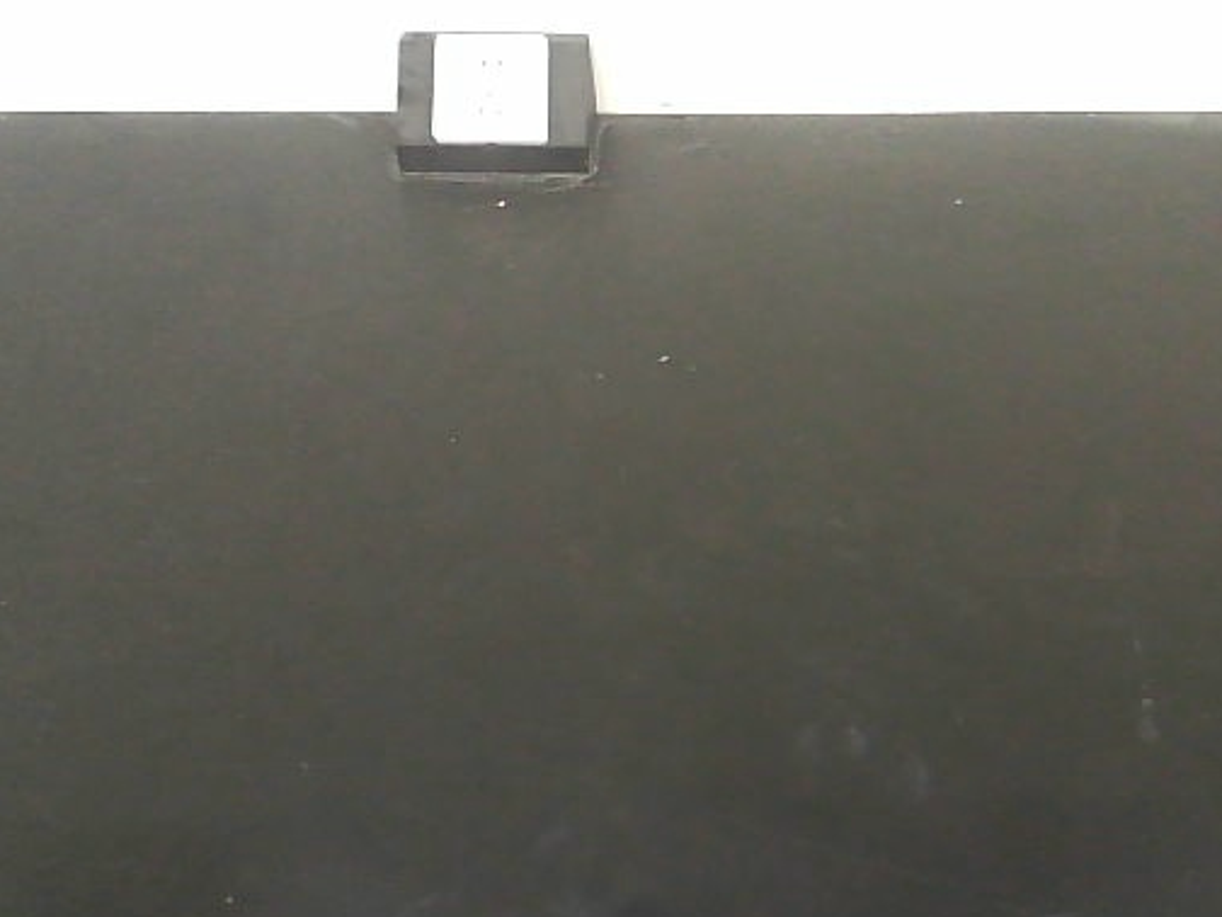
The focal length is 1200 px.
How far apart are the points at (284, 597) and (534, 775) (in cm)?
18.8
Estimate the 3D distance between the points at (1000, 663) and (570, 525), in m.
0.26
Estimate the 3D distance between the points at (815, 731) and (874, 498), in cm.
17.1
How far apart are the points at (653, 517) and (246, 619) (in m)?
0.23
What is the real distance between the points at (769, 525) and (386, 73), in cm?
54.7
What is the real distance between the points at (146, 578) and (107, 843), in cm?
17.0
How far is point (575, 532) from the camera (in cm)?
69.7
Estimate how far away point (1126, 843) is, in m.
0.57
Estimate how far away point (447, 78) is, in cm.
91.8
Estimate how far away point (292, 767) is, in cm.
59.4
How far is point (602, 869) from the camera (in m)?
0.56
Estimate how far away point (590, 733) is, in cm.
60.3
